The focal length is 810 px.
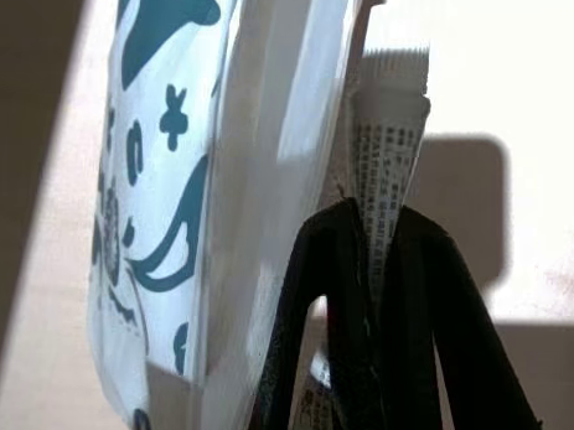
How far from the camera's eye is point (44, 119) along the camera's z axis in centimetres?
27.9

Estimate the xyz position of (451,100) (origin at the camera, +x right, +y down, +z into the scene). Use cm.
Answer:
(5.2, -3.6, 26.1)

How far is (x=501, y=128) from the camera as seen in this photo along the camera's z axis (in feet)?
0.85

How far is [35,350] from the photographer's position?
0.919 ft

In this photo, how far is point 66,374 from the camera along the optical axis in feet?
0.92

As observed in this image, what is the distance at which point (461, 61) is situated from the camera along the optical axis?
26.0 cm

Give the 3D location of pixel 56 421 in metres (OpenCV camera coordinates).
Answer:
(-0.081, 0.073, 0.280)

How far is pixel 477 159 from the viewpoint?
0.26 m

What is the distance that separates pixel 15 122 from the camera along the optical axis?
280 millimetres

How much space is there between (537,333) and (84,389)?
154mm

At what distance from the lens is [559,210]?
25.9 centimetres

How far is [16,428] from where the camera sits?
28.1 centimetres

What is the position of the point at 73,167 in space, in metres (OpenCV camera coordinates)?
(-0.073, -0.016, 0.278)
